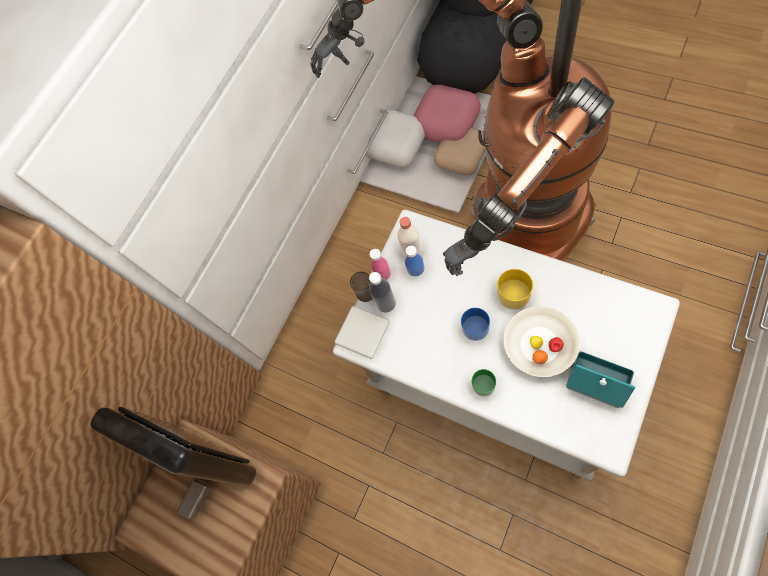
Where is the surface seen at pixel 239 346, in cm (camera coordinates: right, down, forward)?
(-59.7, 24.2, 240.2)

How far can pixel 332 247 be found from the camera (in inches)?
112.04

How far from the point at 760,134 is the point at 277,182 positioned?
2.243m

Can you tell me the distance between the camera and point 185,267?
187.4 centimetres

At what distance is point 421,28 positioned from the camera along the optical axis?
296.6 centimetres

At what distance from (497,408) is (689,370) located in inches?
43.77

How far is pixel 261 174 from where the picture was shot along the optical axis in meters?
2.097

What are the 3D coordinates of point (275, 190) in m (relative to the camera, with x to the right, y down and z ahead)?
(-0.413, -0.371, 2.215)

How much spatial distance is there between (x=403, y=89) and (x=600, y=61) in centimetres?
102.9

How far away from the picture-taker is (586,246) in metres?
2.641

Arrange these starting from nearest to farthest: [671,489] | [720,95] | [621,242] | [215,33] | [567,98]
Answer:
[567,98] → [215,33] → [671,489] → [621,242] → [720,95]

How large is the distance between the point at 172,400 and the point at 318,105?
1241 mm

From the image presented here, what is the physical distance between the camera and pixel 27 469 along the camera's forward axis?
154.3cm

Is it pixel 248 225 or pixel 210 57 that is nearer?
pixel 210 57

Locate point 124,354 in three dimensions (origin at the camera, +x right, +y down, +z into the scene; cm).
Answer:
(-77.5, 19.9, 173.7)

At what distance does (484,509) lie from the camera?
7.526 ft

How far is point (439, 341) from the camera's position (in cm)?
183.4

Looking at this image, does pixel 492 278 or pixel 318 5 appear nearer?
pixel 492 278

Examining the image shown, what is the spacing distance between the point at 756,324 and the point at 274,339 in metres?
2.020

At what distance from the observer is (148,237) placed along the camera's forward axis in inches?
65.76

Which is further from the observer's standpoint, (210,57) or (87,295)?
(210,57)

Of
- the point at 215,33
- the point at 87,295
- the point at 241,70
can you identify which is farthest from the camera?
the point at 241,70

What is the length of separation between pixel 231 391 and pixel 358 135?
1290 millimetres
